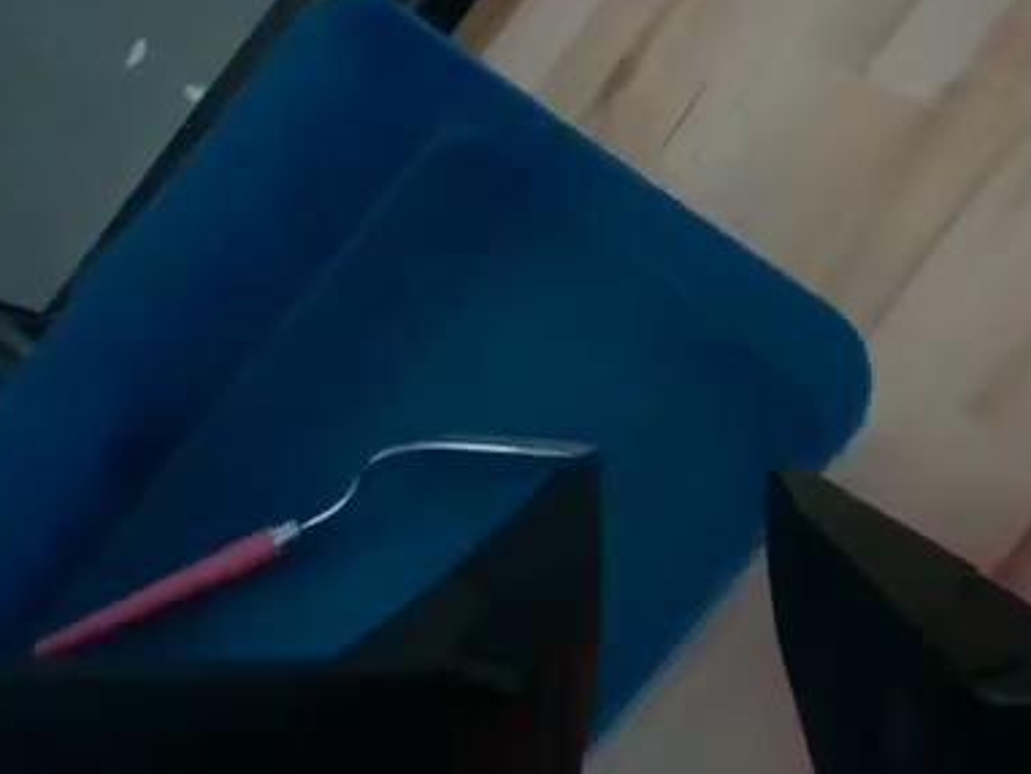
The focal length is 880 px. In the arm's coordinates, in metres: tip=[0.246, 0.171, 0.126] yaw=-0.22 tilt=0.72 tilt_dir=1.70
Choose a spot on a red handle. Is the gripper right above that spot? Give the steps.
Red handle: at (250, 550)
Going straight down, the gripper lands at: (813, 586)
Gap right in the image ≈ -0.164 m
Gap up in the image ≈ 0.013 m
Image right, in the arm's axes = (cos(yaw), sin(yaw)) = (cos(-0.22), sin(-0.22)) = (0.976, -0.218)
Image up, in the arm's axes = (-sin(yaw), cos(yaw)) = (0.218, 0.976)
Move = gap right × image right + gap up × image up = -0.164 × (0.976, -0.218) + 0.013 × (0.218, 0.976) = (-0.157, 0.048) m
Target = tip + move = (0.246, 0.171) + (-0.157, 0.048) = (0.089, 0.219) m
Distance to move = √((-0.157)² + 0.048²) = 0.164 m
Lined up (within 0.02 m)? 0.164 ≥ 0.02, so no
